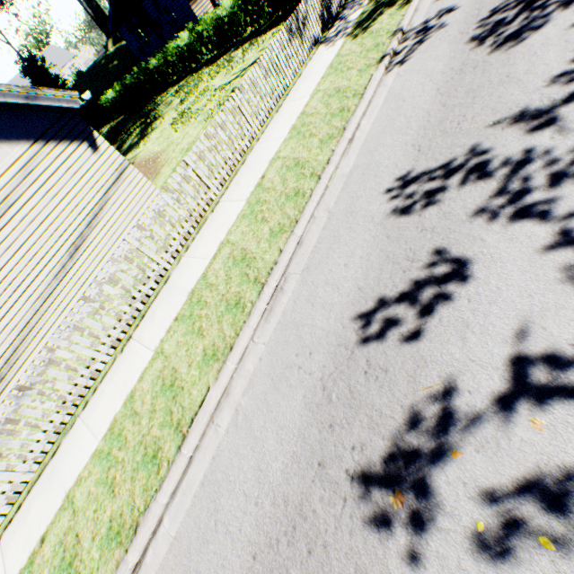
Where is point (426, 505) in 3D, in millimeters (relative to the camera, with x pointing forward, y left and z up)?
(2642, -1277, -2002)

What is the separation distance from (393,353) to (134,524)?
13.8 ft

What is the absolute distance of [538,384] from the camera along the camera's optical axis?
2.68m

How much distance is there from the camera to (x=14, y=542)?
16.2ft

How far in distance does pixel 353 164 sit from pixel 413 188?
1.59m

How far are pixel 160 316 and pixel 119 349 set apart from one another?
1.24 metres

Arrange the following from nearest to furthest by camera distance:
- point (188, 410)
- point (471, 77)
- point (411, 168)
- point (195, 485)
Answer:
point (195, 485)
point (188, 410)
point (411, 168)
point (471, 77)

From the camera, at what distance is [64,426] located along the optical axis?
19.7 ft

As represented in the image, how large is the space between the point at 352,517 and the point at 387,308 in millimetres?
2334

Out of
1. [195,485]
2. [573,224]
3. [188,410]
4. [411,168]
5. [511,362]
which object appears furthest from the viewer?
[411,168]

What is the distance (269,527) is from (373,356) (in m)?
2.25

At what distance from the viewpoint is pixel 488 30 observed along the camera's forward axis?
5850mm

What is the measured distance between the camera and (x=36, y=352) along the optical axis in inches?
308

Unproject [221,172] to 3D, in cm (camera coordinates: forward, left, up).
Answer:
(807, 184, 321)

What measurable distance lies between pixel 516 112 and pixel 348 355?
4541 millimetres

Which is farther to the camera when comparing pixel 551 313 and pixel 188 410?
pixel 188 410

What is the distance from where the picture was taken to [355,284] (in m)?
4.29

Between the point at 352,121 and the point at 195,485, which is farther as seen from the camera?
the point at 352,121

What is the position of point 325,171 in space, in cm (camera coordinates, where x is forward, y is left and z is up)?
(598, -80, 241)

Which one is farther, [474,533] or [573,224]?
[573,224]

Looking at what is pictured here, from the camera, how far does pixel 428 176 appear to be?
465 centimetres

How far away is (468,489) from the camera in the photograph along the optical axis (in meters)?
2.56

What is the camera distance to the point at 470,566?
2.32 metres
